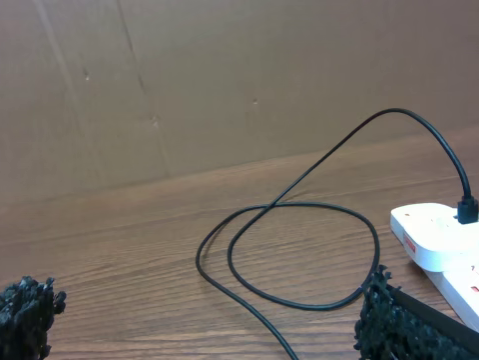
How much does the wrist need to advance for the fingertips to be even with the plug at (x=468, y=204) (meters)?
About 0.164m
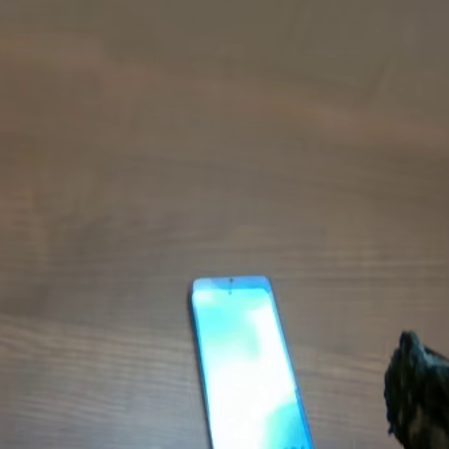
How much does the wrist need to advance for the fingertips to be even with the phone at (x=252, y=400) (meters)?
About 0.163m
